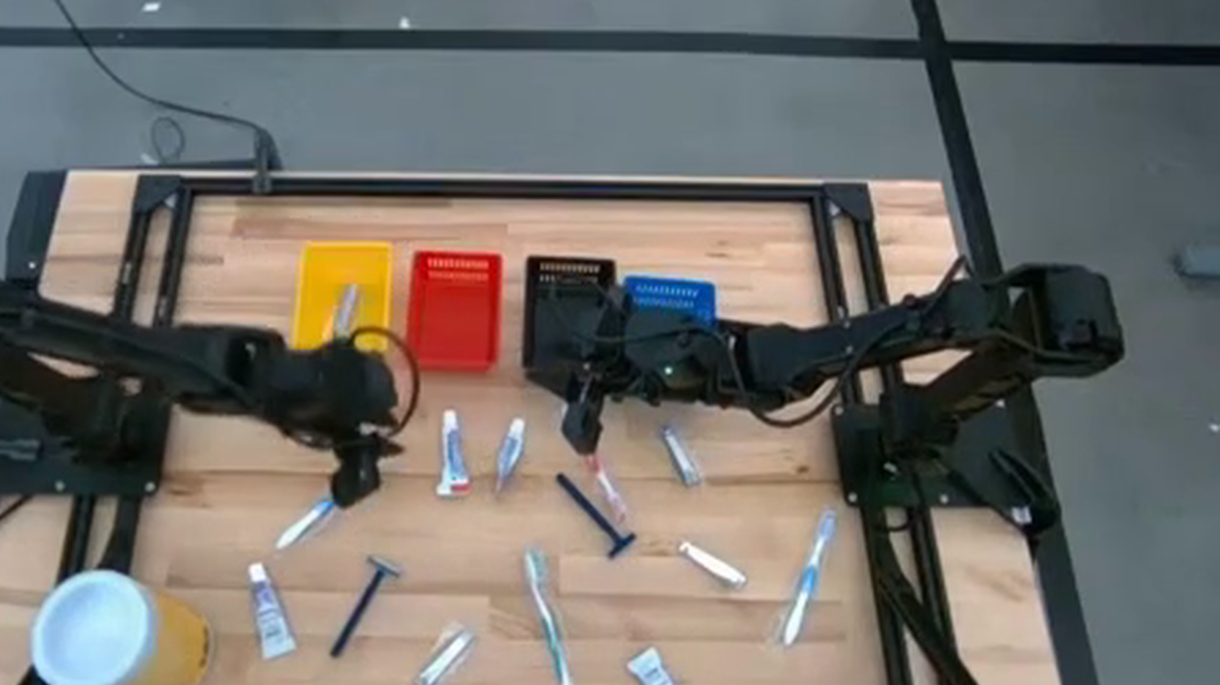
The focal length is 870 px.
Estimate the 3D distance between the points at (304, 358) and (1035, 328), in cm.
60.4
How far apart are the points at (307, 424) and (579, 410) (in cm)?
26.8
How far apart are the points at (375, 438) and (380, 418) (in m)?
0.072
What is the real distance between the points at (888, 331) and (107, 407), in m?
0.762
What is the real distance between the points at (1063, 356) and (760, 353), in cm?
23.7
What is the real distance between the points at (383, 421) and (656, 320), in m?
0.338
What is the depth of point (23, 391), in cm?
81.8
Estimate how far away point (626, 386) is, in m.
0.879
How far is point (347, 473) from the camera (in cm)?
85.0
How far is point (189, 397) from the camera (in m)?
0.758
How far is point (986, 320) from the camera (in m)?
0.680
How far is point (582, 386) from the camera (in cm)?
90.2
